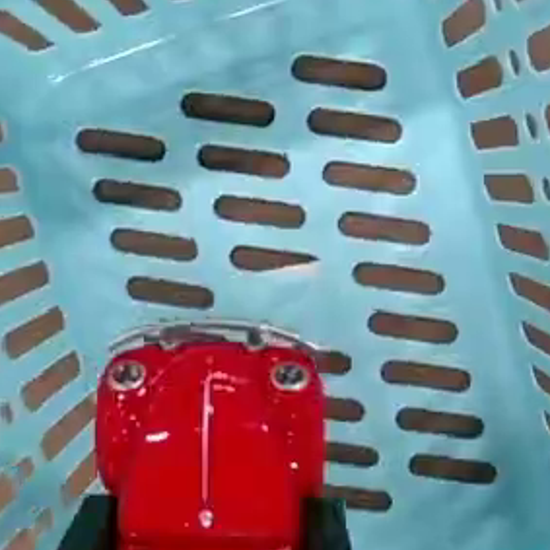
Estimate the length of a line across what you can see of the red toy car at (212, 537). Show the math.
Physical size ≈ 3.3 cm
Endpoints: (115, 537), (306, 537)
Size in the image = 306 − 115 = 191 px
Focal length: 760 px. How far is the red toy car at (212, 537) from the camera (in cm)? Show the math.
Depth = focal length × physical size / size in the image = 760 × 3.3 / 191 = 13.1 cm
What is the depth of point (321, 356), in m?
0.322
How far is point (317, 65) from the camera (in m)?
0.302
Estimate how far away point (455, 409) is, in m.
0.321
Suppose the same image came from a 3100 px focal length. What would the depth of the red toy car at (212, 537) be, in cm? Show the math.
Depth = focal length × physical size / size in the image = 3100 × 3.3 / 191 = 53.6 cm
